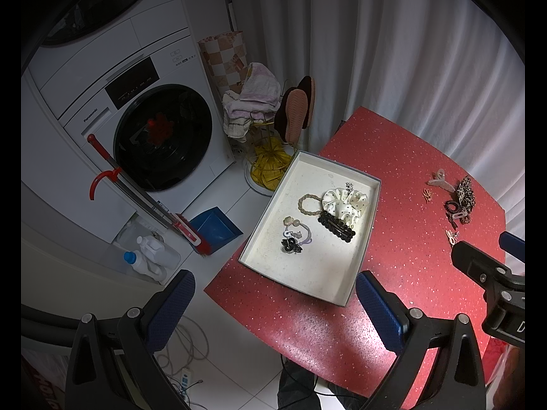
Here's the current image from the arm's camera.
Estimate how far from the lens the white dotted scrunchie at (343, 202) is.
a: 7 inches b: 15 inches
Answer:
b
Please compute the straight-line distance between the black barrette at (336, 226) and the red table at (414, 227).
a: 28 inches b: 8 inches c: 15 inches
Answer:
b
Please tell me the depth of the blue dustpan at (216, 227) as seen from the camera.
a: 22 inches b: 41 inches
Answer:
b
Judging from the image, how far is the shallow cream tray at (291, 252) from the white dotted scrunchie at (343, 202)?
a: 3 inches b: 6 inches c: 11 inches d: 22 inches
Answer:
b
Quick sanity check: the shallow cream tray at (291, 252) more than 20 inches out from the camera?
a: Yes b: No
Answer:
b
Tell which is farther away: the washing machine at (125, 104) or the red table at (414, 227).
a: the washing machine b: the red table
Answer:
a
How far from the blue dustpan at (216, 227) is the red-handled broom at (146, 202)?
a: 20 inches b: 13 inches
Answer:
a
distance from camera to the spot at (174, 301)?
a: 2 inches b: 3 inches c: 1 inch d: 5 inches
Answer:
b
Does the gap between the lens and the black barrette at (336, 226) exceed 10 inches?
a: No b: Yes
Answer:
b
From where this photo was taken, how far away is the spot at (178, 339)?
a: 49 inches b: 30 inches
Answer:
b
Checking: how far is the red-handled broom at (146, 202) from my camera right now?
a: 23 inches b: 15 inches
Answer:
a
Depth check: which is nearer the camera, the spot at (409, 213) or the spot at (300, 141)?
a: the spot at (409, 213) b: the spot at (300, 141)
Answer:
a
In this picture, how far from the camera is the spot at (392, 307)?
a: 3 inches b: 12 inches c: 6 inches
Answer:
a
